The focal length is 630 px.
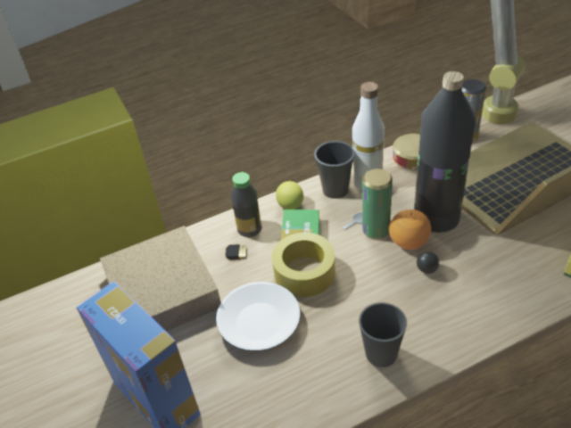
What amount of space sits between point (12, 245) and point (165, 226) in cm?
57.1

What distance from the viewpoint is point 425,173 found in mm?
1115

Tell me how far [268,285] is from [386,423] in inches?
34.13

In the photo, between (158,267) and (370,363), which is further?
(158,267)

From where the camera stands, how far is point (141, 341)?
82.6cm

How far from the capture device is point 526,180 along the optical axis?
125.7cm

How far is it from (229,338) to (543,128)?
0.826m

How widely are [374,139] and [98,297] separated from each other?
595 millimetres

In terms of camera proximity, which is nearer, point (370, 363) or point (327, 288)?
point (370, 363)

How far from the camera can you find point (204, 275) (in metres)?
1.093

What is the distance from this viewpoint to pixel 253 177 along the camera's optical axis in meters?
2.574

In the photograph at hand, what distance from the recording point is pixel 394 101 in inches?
113.40

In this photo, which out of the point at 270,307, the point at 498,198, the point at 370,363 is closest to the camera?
the point at 370,363

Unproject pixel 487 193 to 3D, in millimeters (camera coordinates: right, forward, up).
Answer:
(394, 1241, 39)

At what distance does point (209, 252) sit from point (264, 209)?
152 millimetres

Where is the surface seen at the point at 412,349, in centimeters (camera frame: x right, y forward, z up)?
(20.3, 101.4, -21.8)

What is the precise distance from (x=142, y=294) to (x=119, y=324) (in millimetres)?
223

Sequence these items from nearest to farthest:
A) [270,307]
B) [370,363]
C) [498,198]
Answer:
[370,363] < [270,307] < [498,198]

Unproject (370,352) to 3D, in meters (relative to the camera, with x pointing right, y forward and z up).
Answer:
(0.131, 0.971, -0.213)

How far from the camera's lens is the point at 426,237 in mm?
1135

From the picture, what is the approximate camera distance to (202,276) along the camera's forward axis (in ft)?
3.577

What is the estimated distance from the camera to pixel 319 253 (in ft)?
3.759
